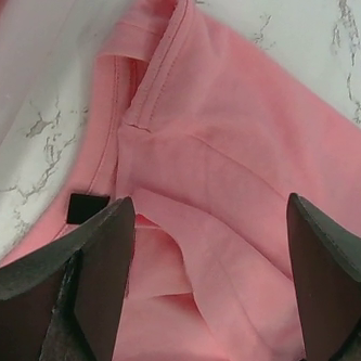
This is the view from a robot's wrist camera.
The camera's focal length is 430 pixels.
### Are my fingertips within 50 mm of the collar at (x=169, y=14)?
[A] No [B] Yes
A

